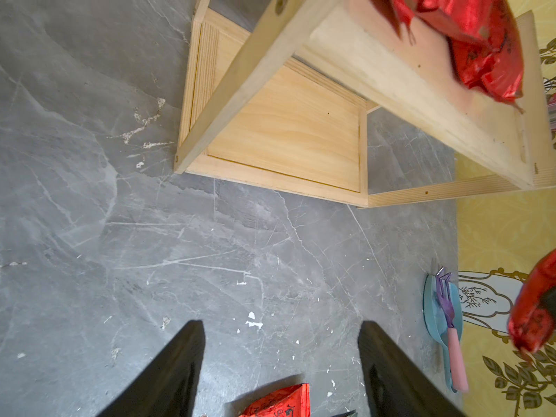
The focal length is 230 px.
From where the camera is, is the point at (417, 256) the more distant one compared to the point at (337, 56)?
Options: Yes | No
Yes
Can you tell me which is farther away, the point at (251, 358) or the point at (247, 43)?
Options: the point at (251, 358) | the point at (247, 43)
the point at (251, 358)
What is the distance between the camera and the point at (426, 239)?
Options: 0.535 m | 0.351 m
0.535 m
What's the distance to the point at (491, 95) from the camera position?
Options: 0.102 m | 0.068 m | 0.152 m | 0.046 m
0.152 m
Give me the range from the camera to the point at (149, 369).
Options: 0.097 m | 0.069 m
0.069 m
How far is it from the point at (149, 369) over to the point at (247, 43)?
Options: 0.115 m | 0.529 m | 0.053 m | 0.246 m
0.115 m
